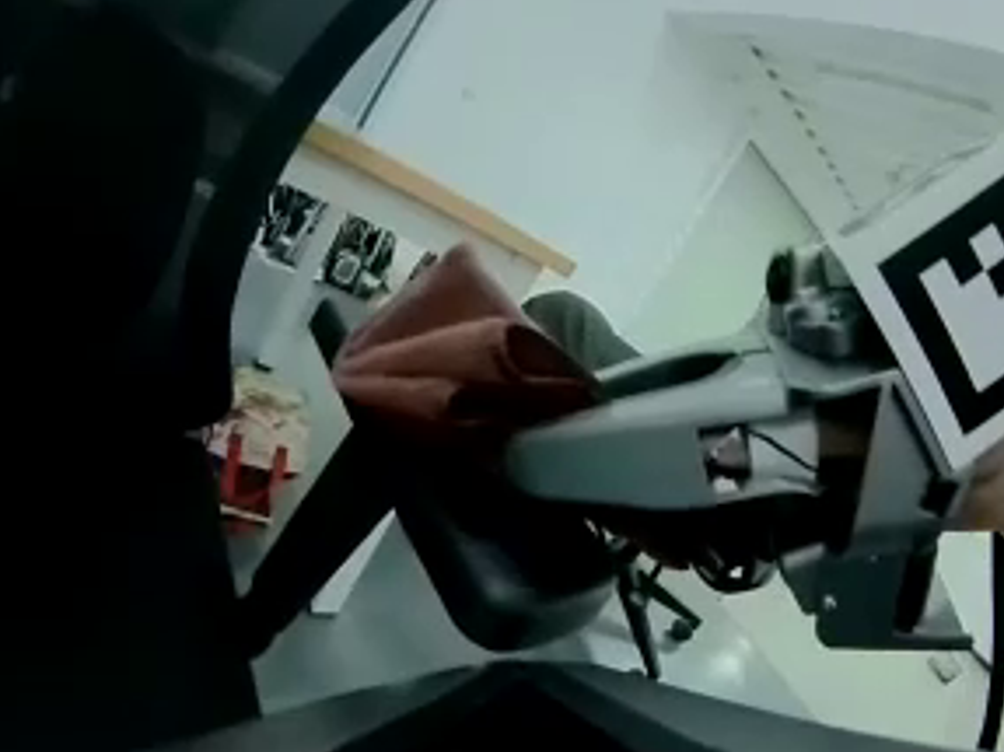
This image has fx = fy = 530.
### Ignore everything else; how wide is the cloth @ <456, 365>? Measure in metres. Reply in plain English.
The real width of the cloth @ <456, 365> is roughly 0.067 metres.

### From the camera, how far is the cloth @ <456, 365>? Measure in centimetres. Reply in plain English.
The cloth @ <456, 365> appears at a camera distance of 17.5 centimetres.

